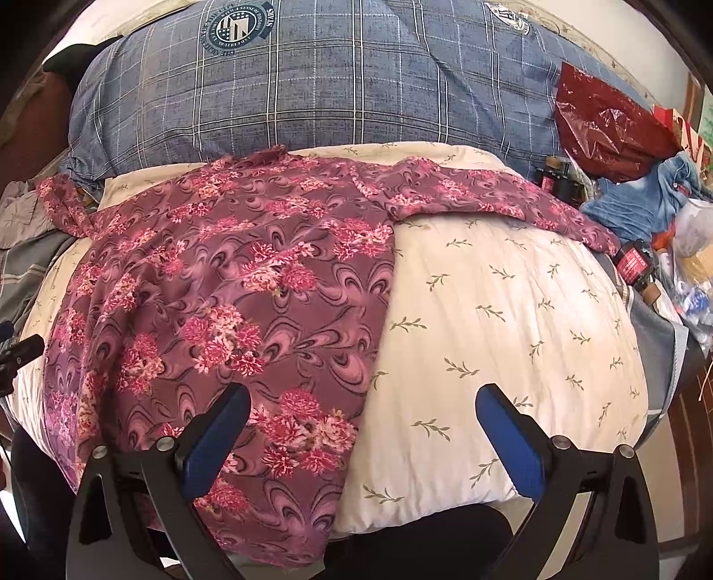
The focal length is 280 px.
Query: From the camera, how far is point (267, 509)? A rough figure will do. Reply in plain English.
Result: It's 123 mm away.
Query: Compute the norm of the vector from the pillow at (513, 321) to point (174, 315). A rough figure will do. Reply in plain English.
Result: Approximately 268 mm.
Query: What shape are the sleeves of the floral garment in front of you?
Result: Long and narrow
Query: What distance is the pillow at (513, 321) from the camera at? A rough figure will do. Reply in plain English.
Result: 194 mm, roughly.
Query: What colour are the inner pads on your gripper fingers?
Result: Dark blue
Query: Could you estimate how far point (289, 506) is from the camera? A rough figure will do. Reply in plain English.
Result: 126 mm.
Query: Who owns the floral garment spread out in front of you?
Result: Can't tell from the photo
